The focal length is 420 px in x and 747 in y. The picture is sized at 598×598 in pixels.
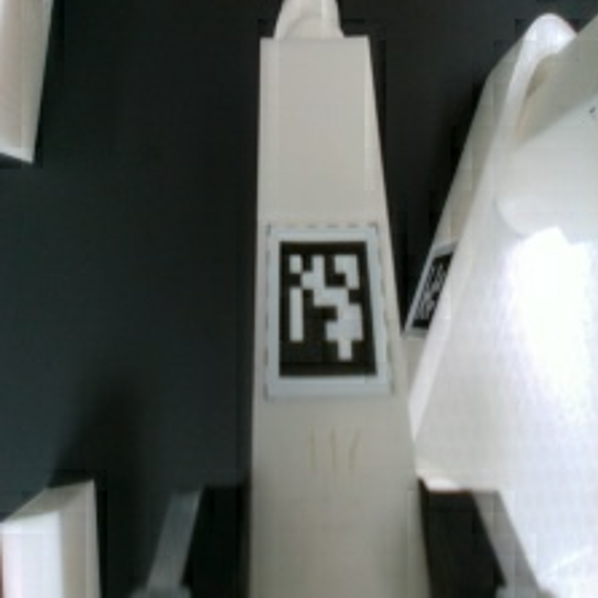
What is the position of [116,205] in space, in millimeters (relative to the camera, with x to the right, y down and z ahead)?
(-77, -22, 181)

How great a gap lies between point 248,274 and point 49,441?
8.9 cm

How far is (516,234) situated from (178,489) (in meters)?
0.16

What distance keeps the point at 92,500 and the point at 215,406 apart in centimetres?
5.3

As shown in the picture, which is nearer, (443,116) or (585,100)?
(585,100)

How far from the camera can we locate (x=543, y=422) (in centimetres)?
18.9

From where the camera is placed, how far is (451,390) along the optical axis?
187mm

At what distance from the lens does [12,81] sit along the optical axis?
6.13 inches

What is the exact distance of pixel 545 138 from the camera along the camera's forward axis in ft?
0.48

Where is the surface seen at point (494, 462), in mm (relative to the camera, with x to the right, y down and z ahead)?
(87, 41, 187)

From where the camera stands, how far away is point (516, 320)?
7.46 inches

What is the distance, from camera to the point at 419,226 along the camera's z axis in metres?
0.19

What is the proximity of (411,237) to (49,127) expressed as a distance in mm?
158

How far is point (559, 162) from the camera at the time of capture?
149mm

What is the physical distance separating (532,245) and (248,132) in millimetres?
131

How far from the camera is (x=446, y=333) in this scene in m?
0.16

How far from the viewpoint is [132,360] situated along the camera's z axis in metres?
0.18

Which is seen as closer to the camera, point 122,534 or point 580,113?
point 580,113

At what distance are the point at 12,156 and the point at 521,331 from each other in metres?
0.22

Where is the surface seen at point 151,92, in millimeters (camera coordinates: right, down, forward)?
(-63, -50, 183)
